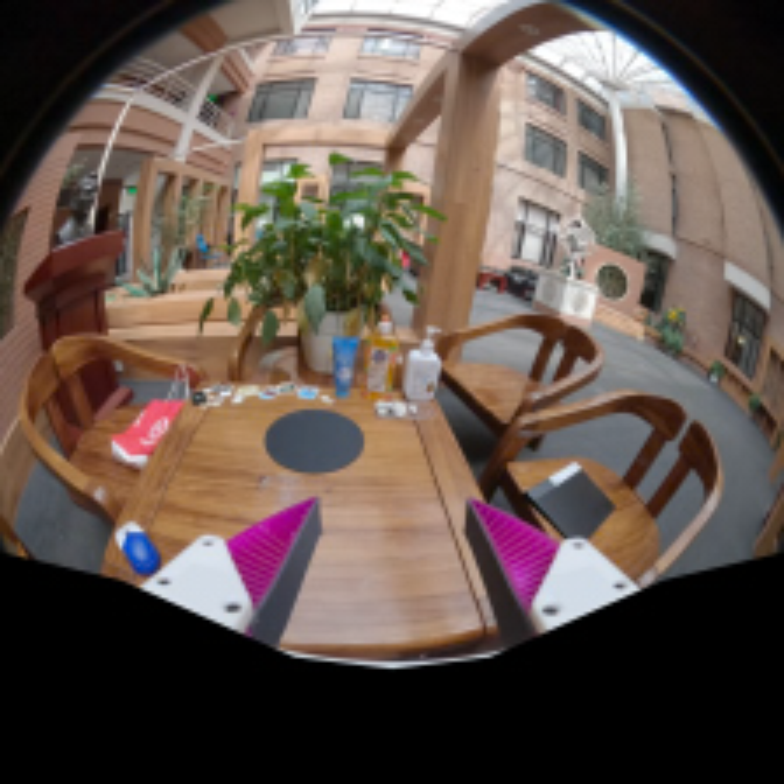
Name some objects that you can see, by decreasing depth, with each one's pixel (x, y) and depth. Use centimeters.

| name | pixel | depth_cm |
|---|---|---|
| wooden chair | [498, 397] | 129.6 |
| wooden chair | [246, 341] | 110.6 |
| white pump bottle | [421, 365] | 77.7 |
| blue tube | [344, 348] | 74.2 |
| yellow liquid bottle | [383, 348] | 73.7 |
| black notebook | [572, 502] | 72.9 |
| round black mat | [316, 439] | 63.3 |
| red and white bag | [134, 446] | 62.3 |

